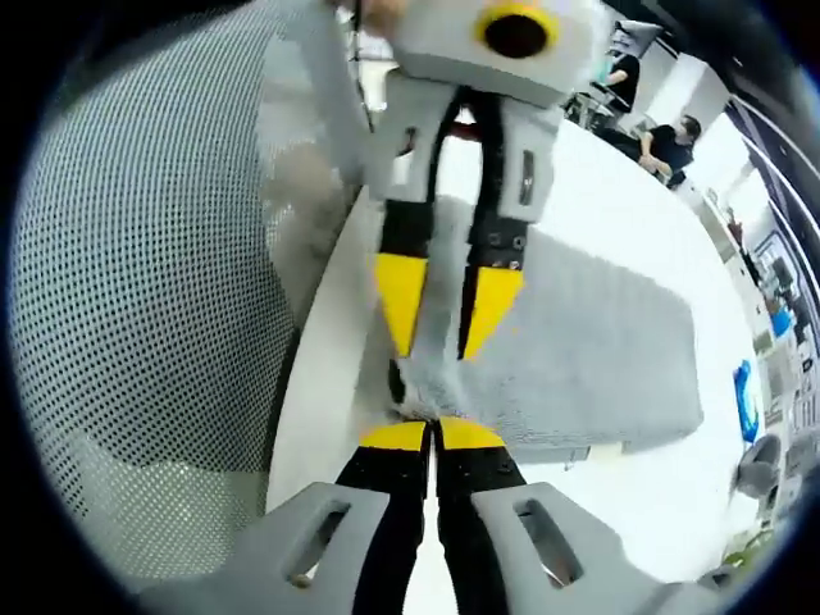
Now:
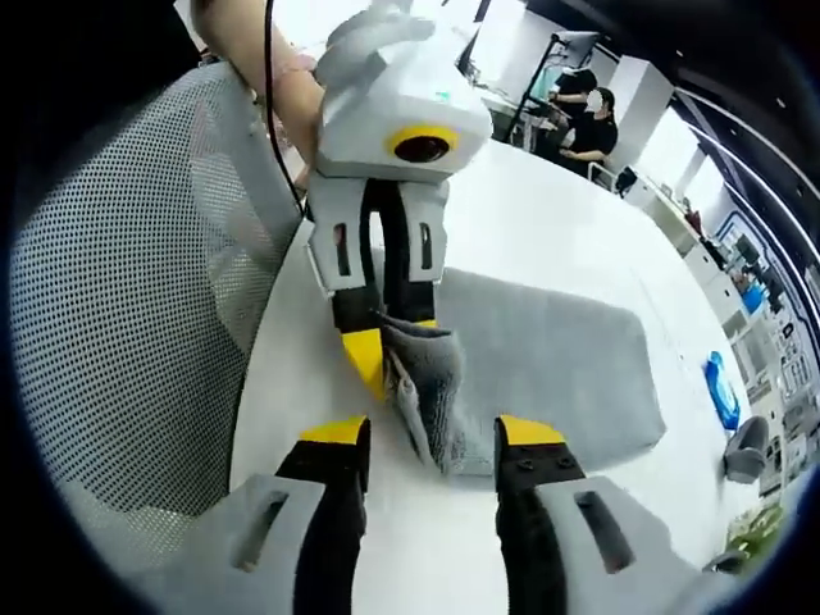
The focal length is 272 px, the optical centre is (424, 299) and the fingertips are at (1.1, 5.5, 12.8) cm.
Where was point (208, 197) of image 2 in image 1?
[277, 125]
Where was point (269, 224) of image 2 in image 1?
[338, 168]
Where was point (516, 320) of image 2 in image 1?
[587, 288]
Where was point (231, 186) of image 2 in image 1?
[303, 118]
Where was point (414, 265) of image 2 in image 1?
[509, 198]
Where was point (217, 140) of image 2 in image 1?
[293, 66]
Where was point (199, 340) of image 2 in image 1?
[247, 287]
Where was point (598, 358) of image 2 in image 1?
[655, 338]
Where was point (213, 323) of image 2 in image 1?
[264, 271]
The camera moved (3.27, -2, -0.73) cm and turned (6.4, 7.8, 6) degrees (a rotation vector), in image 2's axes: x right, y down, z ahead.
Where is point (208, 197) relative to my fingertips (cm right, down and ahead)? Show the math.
Match in image 1: (277, 125)
Lens distortion: too large to triangulate
Depth by eye ~ 14.9 cm
Right of the camera ~ -16.7 cm
Down from the camera ~ -7.9 cm
Offset = (right, down, depth) - fingertips = (-16.7, -7.9, 14.9) - (1.1, 5.5, 12.8) = (-17.8, -13.4, 2.1) cm
Would the fingertips close on that exact spot? no
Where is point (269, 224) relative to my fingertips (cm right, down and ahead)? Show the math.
Match in image 1: (338, 168)
Lens distortion: too large to triangulate
Depth by eye ~ 22.7 cm
Right of the camera ~ -15.1 cm
Down from the camera ~ -7.3 cm
Offset = (right, down, depth) - fingertips = (-15.1, -7.3, 22.7) - (1.1, 5.5, 12.8) = (-16.2, -12.8, 9.9) cm
Would the fingertips close on that exact spot? no
